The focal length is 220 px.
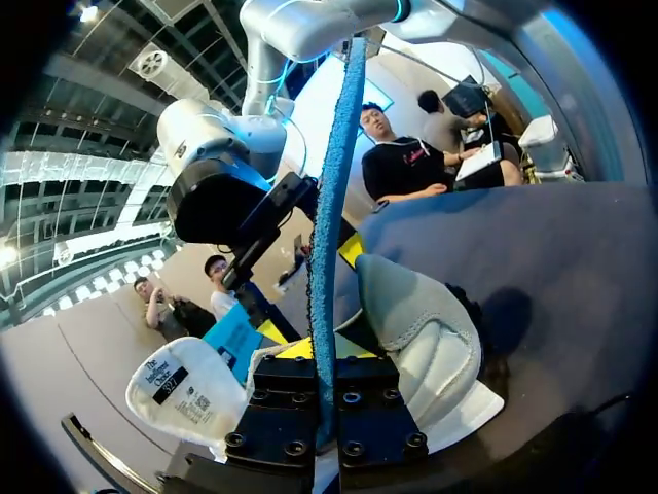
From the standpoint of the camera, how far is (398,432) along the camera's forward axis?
4.6 centimetres

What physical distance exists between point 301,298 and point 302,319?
173 mm

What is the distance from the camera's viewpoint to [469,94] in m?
1.347

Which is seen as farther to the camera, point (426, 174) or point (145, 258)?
point (145, 258)

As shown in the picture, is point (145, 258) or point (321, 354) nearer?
point (321, 354)

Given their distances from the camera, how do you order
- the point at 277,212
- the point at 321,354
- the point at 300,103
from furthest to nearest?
the point at 300,103 > the point at 277,212 > the point at 321,354

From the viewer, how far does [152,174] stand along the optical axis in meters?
4.303

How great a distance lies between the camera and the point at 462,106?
1.560 m

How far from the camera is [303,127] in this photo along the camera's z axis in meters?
1.729

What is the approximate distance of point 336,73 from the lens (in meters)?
1.265

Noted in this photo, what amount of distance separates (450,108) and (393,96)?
685 millimetres

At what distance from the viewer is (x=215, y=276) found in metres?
1.462

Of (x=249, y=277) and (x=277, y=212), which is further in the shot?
(x=249, y=277)

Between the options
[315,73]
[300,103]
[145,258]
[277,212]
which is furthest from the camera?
[145,258]

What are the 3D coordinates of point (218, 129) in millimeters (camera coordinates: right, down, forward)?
(-127, -143, 202)

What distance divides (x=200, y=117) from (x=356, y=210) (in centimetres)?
205.9

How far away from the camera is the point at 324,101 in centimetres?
147.9

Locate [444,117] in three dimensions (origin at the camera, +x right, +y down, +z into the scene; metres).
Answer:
(1.003, -1.144, 1.402)

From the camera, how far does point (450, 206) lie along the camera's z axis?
365 mm

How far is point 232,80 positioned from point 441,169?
5.780m

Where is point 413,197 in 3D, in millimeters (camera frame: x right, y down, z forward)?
(431, -272, 1002)

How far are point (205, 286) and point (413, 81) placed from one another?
340.9 cm

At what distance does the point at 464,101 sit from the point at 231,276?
2.500 m
